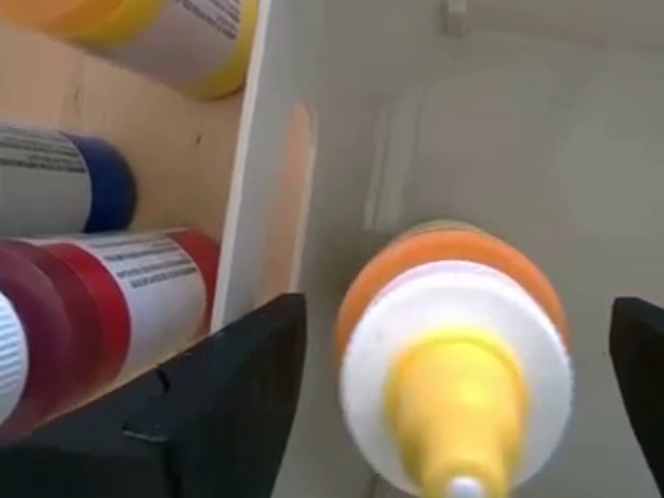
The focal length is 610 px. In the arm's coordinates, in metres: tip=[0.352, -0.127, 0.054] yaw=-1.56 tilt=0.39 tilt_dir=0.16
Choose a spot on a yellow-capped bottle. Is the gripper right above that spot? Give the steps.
Yellow-capped bottle: at (451, 323)
Spot straight below the gripper: (456, 322)
Gap right in the picture ≈ -0.001 m
Gap up in the picture ≈ 0.005 m
Picture right, in the arm's axes = (cos(yaw), sin(yaw)) = (cos(-1.56), sin(-1.56)) = (0.011, -1.000)
Picture up, in the arm's axes = (-sin(yaw), cos(yaw)) = (1.000, 0.011)
Move = gap right · picture right + gap up · picture up = -0.001 · (0.011, -1.000) + 0.005 · (1.000, 0.011) = (0.005, 0.001) m
Target = tip + move = (0.352, -0.127) + (0.005, 0.001) = (0.357, -0.126) m
Distance to move = √(0.005² + 0.001²) = 0.005 m
Lined up (within 0.02 m)? 0.005 < 0.02, so yes
